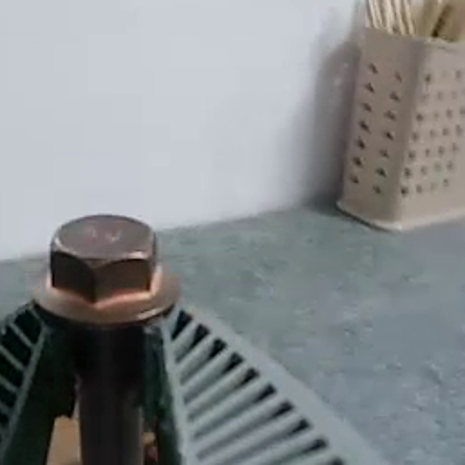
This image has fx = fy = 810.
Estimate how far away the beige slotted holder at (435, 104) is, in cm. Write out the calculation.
Real size ≈ 15.7 cm
Edges: (426, 222), (447, 43)
Size in pixels = √((447 − 426)² + (222 − 43)²) = 180 px
Distance from the camera = focal length × real size ÷ size in pixels = 810 × 15.7 ÷ 180 = 70.7 cm
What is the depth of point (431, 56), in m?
0.653
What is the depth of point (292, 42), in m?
0.662
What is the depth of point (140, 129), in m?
0.610
